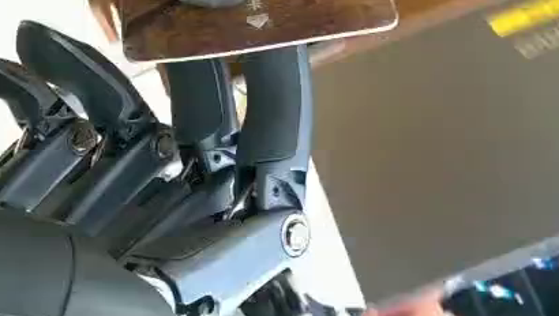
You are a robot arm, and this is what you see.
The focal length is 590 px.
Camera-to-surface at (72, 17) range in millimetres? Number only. 400
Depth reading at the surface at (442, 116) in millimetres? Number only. 368
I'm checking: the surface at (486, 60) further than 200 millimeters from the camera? yes
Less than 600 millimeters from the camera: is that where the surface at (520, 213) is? yes
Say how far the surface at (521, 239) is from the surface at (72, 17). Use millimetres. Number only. 318
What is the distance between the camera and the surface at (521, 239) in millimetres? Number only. 329
